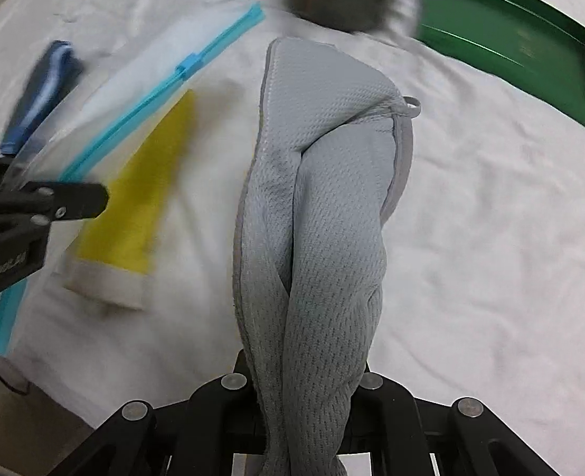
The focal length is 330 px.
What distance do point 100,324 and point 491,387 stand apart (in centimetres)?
22.6

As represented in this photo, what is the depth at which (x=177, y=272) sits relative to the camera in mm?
169

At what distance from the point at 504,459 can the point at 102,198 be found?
0.179 m

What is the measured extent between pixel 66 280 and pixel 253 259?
155 mm

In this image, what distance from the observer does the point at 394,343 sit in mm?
153

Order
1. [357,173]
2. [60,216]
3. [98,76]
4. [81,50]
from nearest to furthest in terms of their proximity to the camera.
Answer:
1. [357,173]
2. [60,216]
3. [98,76]
4. [81,50]

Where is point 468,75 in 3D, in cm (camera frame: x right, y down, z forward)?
(13.2, -12.2, 19.7)

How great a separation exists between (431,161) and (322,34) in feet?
0.424

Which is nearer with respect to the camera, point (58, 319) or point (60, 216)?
point (60, 216)

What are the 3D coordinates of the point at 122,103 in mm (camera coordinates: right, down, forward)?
(-82, -65, 133)

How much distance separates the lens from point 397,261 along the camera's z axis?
16.4 centimetres

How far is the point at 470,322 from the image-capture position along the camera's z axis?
15.3 centimetres

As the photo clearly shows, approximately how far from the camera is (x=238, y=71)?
0.672 feet

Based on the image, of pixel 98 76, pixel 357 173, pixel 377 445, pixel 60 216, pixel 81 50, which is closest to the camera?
pixel 377 445

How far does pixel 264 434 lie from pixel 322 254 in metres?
0.045

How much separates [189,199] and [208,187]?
1.3 centimetres

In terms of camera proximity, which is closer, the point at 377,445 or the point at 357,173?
the point at 377,445

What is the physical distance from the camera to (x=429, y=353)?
151 millimetres

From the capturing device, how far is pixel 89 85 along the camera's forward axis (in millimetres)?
134

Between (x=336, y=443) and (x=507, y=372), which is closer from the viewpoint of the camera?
(x=336, y=443)

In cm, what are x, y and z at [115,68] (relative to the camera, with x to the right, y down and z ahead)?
(-9.5, -9.0, 13.8)

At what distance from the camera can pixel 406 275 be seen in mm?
162

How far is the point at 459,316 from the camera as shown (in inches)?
6.06
